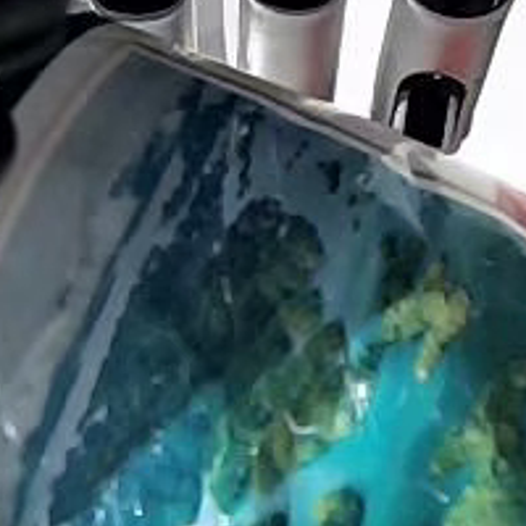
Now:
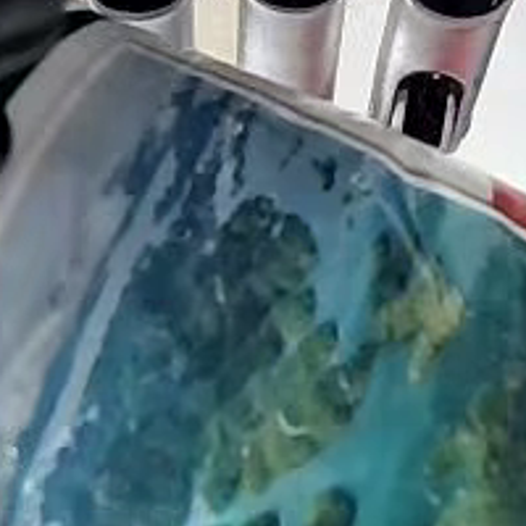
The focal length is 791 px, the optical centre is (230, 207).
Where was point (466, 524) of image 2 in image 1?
moved
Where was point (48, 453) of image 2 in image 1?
moved
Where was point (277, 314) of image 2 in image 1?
moved
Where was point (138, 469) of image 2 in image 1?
moved
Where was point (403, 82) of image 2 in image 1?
on the gripper
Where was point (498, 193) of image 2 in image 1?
on the gripper
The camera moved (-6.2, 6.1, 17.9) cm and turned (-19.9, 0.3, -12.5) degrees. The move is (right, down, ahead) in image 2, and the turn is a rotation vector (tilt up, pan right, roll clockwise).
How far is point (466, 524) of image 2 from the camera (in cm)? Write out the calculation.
Match in image 1: it moved, so can't triangulate
Estimated depth ≈ 6.9 cm
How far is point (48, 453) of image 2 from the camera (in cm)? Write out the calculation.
Match in image 1: it moved, so can't triangulate
Estimated depth ≈ 7.6 cm
